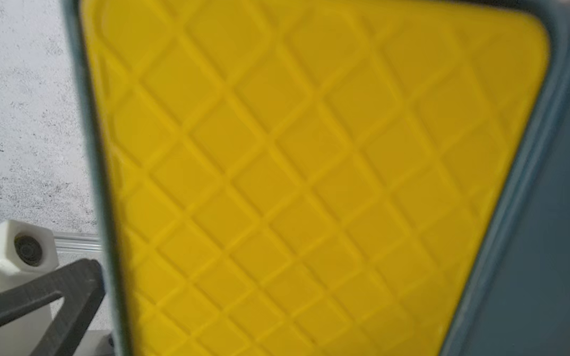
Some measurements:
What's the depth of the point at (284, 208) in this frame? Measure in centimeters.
~7 cm
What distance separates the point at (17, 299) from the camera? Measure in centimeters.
~13 cm
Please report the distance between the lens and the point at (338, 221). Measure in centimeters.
~7 cm
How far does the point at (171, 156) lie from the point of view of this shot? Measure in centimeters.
~6 cm
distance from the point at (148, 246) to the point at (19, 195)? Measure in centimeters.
~82 cm
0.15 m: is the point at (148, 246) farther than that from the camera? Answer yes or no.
no
